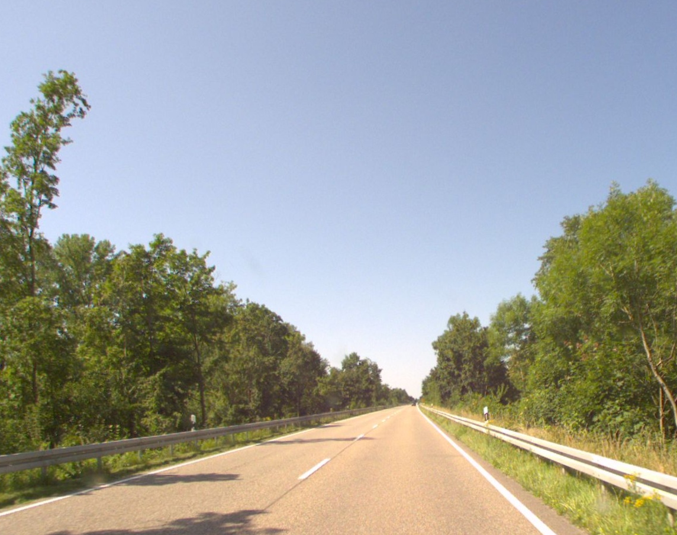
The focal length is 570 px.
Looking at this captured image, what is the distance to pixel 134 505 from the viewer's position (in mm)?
8944

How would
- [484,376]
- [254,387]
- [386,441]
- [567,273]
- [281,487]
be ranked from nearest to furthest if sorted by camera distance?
[281,487] → [567,273] → [386,441] → [254,387] → [484,376]

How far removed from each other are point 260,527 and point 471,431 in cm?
1628

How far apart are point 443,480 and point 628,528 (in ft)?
17.9

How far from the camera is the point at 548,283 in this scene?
2004 cm

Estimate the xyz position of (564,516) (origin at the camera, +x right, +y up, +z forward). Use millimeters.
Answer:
(2911, -3109, 6667)

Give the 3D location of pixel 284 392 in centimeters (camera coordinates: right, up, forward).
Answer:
(-477, -1092, 5065)

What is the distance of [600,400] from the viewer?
15.3m

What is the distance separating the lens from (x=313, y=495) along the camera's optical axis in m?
9.14

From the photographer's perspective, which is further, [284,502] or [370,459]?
[370,459]

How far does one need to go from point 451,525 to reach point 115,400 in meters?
26.2

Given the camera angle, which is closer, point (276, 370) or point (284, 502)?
point (284, 502)

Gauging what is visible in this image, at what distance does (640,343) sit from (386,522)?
11400 mm

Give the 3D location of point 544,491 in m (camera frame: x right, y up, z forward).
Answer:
(3.15, -3.32, 8.03)

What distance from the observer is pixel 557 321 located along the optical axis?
817 inches

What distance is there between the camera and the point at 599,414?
47.5 feet

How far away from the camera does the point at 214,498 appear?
9259 millimetres

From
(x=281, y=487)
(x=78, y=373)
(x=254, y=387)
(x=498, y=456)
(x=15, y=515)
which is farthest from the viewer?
(x=254, y=387)

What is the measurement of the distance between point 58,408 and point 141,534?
21762 mm

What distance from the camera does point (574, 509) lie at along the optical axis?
6469 mm

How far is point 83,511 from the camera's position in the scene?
851 centimetres

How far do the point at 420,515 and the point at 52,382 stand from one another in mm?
23209

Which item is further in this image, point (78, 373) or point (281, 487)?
point (78, 373)
